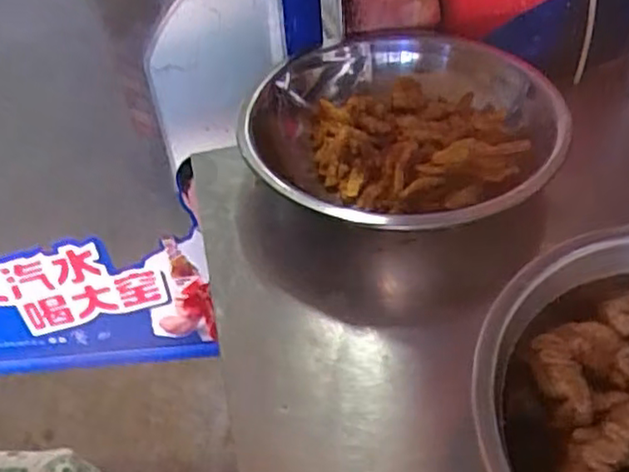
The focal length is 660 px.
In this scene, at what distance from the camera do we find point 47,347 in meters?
1.138

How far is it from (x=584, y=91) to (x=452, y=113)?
0.982ft

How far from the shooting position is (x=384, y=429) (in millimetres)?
482

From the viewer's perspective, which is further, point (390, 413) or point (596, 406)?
point (390, 413)

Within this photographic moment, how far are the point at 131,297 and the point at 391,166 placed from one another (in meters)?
0.563

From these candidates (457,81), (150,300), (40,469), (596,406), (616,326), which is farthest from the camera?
(150,300)

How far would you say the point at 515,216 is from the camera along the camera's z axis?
722 mm

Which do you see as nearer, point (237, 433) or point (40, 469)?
point (40, 469)

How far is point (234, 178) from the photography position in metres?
0.689

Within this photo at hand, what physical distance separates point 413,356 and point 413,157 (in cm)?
21.1

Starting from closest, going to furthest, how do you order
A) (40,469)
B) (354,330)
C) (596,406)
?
(40,469) → (596,406) → (354,330)

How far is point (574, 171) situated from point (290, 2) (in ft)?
1.423

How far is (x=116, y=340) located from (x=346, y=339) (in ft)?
2.267

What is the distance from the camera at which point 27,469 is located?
1.128 ft

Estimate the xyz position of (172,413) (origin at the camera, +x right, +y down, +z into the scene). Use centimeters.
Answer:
(-29.1, 37.0, 144.9)

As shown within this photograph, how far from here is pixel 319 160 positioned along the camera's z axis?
0.678 metres

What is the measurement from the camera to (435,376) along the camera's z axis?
1.655 ft

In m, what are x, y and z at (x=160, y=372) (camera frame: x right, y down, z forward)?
(-0.324, 0.291, 1.484)

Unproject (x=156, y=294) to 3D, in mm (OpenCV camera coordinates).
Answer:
(-236, 88, 1056)

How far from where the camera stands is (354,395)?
0.508m

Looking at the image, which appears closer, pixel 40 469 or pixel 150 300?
pixel 40 469

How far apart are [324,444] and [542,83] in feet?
1.298

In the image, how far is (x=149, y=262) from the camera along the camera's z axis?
100.4cm
